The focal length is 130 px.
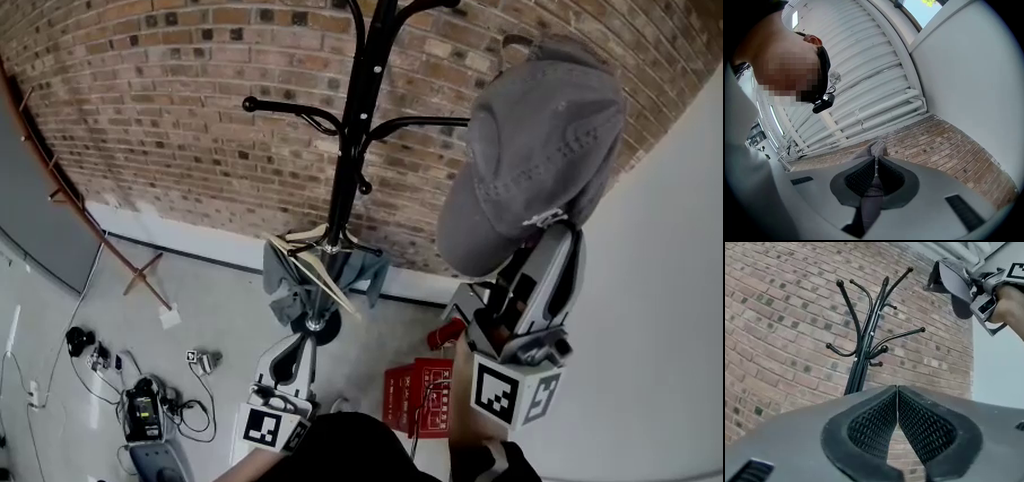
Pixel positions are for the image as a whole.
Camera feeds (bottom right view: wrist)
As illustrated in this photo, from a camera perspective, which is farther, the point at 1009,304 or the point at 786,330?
the point at 786,330

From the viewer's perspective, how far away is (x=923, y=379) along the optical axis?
0.815 metres

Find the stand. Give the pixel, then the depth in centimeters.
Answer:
[866,336], 44.2 centimeters

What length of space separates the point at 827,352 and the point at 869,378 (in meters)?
0.252

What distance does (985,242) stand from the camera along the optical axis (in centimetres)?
59.6

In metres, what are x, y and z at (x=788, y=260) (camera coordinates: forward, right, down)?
(0.620, -0.587, -0.590)

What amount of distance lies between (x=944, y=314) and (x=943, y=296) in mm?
199

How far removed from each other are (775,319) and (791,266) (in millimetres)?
362

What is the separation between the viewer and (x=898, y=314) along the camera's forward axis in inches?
31.85

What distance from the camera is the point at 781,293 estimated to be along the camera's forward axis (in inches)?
24.11

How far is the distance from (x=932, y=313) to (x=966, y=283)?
0.701m

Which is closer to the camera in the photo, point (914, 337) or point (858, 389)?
point (858, 389)

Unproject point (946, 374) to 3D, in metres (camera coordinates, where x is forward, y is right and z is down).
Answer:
(0.875, 0.502, 0.111)

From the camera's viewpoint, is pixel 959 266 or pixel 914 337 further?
pixel 914 337

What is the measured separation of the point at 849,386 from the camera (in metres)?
0.409

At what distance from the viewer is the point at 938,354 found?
2.850ft

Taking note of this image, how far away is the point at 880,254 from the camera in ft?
2.670

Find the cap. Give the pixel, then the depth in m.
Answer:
(953, 279), 0.251 m

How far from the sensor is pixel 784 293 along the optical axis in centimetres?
61.8
